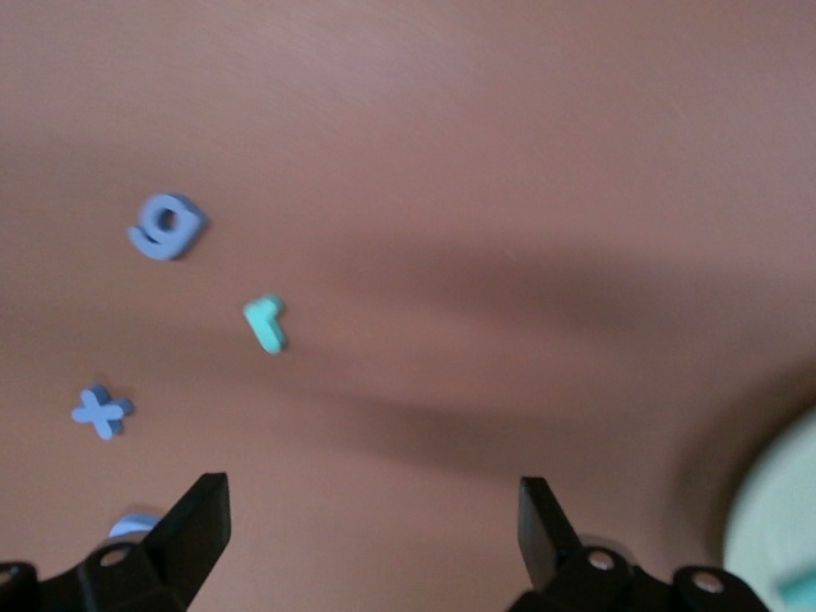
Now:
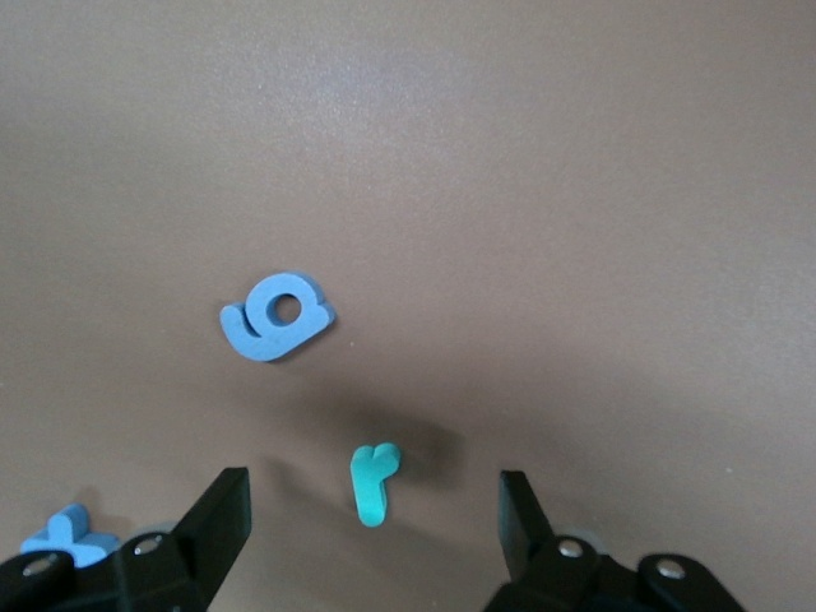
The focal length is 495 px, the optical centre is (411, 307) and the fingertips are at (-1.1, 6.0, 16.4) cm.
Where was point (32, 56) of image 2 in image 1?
out of view
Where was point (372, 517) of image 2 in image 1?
[273, 346]
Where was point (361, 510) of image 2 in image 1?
[263, 343]
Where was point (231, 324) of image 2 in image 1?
[136, 239]
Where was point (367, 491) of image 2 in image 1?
[263, 329]
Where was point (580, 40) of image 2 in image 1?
out of view
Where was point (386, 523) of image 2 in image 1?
[288, 349]
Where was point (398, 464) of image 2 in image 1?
[278, 306]
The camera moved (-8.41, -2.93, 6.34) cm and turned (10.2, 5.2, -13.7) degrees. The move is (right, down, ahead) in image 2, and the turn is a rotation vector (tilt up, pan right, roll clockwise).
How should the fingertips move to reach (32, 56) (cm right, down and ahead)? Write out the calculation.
In image 1: out of view, so can't triangulate
Depth by eye ≈ 15.8 cm
Right of the camera = (x - centre x) · depth / focal length = (32 - 411) · 15.8 / 495 = -12.1 cm
Down from the camera = (y - centre y) · depth / focal length = (56 - 307) · 15.8 / 495 = -8.0 cm
From the fingertips = (right, down, depth) - fingertips = (-12.1, -8.0, 15.8) - (-1.1, 6.0, 16.4) = (-11.0, -14.0, -0.6) cm
Between the fingers? no
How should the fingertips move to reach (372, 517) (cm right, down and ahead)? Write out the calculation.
In image 1: (273, 346)
Lens distortion: small
Corrected for the turn = (273, 346) rotated by (-10.2, -5.2, 13.7) degrees = (203, 397)
Disparity in x = 203 - 372 = -169 px
Pixels from centre = 203 - 411 = -208 px
Depth = (focal length · move right - pixels from centre · move ahead) / disparity = (495 · (-8.41) - (-208) · 6.34) / (-169) = (-4162.95 - (-1318.72)) / (-169) = -2844.23 / (-169) = 16.8 cm
Right of the camera = (x - centre x) · depth / focal length = (372 - 411) · 16.8 / 495 = -1.3 cm
Down from the camera = (y - centre y) · depth / focal length = (517 - 307) · 16.8 / 495 = 7.1 cm
From the fingertips = (right, down, depth) - fingertips = (-1.3, 7.1, 16.8) - (-1.1, 6.0, 16.4) = (-0.2, 1.1, 0.4) cm
Between the fingers? maybe
